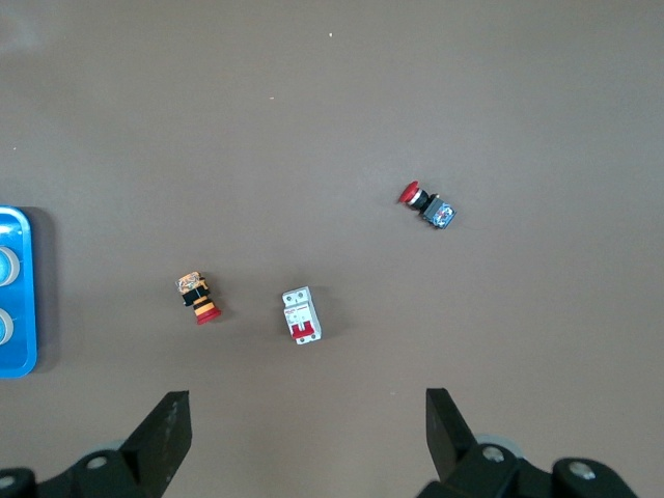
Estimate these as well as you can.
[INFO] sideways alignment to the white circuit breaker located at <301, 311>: 1.2 in to the left
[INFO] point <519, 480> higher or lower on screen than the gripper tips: lower
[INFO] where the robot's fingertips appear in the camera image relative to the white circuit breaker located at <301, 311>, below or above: below
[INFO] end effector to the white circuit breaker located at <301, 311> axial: 15.5 in
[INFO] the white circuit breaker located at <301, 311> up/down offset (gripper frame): 2.8 in down
